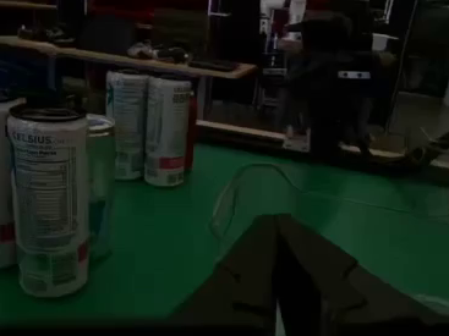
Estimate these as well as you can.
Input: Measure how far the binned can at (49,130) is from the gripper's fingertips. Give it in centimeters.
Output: 23
